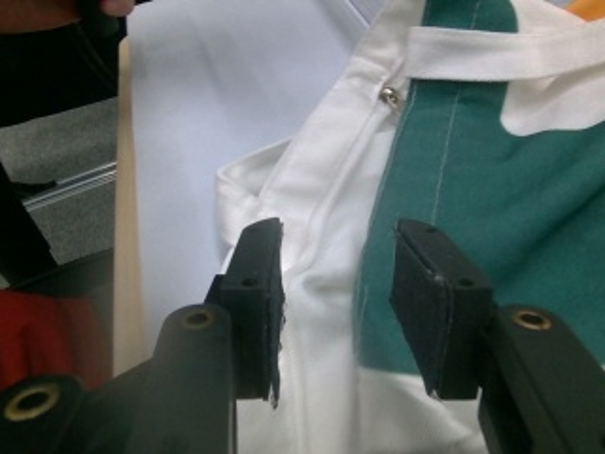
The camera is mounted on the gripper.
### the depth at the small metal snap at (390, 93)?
21.5 centimeters.

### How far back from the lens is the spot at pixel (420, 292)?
8.0 centimeters.

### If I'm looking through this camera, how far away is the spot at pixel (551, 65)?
17.7 centimeters.

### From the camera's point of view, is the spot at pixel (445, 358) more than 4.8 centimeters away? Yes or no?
Yes.

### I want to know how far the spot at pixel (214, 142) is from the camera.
26.5 centimeters.

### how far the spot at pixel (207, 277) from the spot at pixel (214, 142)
10.0 centimeters.

